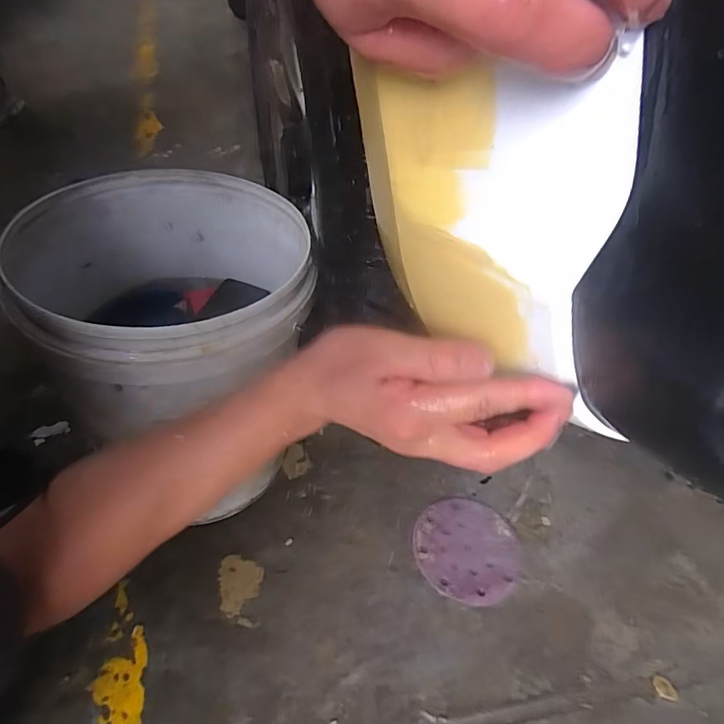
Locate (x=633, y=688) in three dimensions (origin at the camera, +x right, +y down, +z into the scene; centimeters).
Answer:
(30.9, 37.5, 57.9)

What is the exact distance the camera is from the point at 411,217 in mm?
250

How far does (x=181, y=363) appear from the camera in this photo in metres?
0.401

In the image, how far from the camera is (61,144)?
5.106ft

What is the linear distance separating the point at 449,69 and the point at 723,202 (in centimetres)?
10.8

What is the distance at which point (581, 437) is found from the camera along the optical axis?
81.6 cm

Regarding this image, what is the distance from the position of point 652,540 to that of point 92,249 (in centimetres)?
85.4

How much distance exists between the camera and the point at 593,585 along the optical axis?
65.8 centimetres

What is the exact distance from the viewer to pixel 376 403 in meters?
0.266

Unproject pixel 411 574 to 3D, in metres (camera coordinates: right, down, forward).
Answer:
(0.062, 0.279, 0.639)

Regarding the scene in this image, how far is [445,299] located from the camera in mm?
266

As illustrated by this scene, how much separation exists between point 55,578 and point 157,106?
2.121m

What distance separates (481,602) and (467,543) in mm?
78

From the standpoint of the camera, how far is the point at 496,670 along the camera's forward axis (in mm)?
574

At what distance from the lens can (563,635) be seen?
610mm

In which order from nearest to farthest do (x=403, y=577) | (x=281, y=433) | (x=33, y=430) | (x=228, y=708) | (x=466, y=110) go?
(x=466, y=110), (x=281, y=433), (x=228, y=708), (x=403, y=577), (x=33, y=430)

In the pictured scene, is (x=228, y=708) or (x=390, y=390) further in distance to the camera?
(x=228, y=708)

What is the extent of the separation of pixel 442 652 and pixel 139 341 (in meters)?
0.494

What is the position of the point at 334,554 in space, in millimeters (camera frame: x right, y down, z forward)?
(-39, 257, 642)

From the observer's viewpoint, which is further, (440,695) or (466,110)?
(440,695)

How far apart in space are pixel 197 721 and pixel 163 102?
2176 millimetres

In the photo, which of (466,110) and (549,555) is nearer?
(466,110)

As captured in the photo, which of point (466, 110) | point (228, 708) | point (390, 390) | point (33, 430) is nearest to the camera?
point (466, 110)
